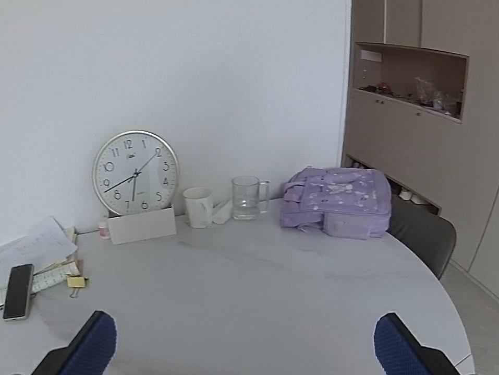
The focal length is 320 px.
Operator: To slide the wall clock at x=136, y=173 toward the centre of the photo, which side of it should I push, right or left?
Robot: left
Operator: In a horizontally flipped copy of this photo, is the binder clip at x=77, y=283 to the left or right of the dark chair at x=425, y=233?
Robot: right
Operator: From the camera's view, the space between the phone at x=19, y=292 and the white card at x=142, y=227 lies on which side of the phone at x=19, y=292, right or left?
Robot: right
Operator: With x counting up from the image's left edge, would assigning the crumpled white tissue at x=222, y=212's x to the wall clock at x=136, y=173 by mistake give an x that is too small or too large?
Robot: too large
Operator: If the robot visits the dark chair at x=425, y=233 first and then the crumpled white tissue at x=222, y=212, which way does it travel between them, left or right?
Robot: left
